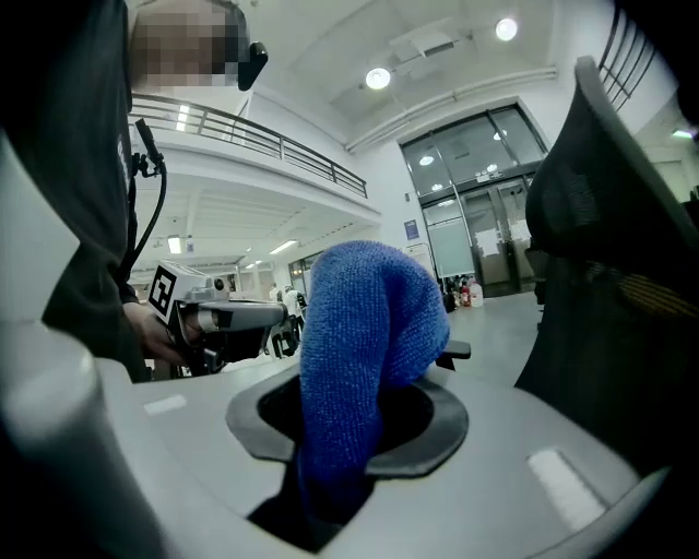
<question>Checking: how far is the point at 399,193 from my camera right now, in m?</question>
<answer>Approx. 3.78 metres.</answer>
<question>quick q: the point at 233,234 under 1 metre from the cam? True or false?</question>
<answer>False.</answer>
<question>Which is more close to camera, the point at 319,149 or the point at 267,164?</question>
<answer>The point at 267,164.</answer>
